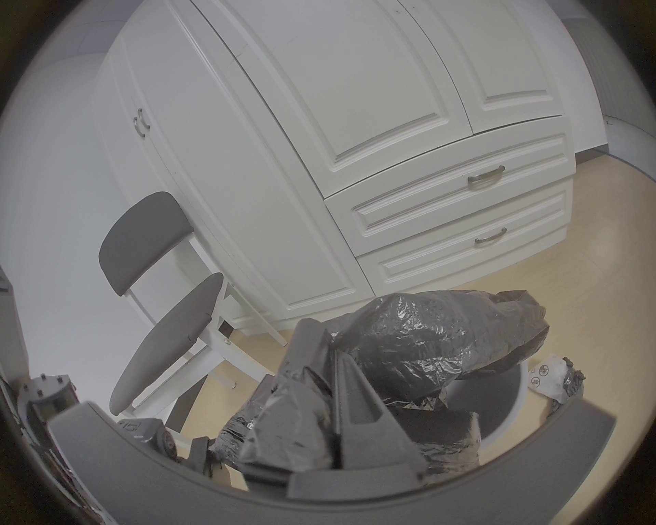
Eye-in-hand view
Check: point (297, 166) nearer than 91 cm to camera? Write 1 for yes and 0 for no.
1
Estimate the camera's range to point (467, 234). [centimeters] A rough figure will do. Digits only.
41
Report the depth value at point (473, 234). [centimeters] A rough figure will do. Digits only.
41
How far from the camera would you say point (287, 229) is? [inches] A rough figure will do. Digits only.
20
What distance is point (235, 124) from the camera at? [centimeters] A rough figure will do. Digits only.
34
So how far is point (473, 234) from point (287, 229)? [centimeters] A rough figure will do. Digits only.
53
